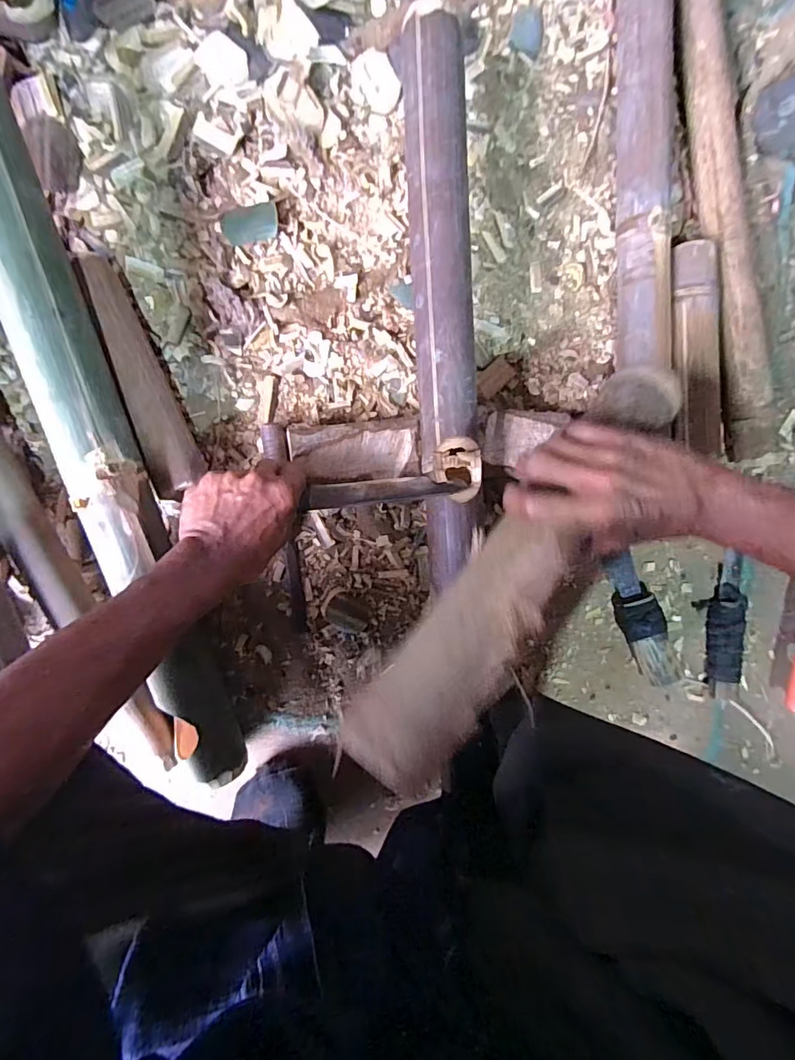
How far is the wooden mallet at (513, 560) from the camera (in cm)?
37.7
